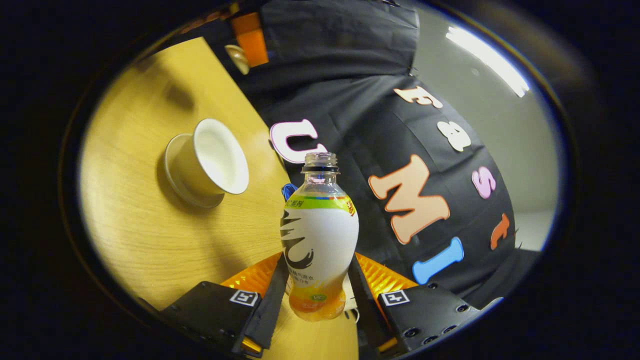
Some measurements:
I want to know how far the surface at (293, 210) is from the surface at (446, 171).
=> 928mm
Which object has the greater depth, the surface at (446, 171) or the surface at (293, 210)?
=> The surface at (446, 171)
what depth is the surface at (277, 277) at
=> 96mm
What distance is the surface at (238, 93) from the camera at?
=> 472mm
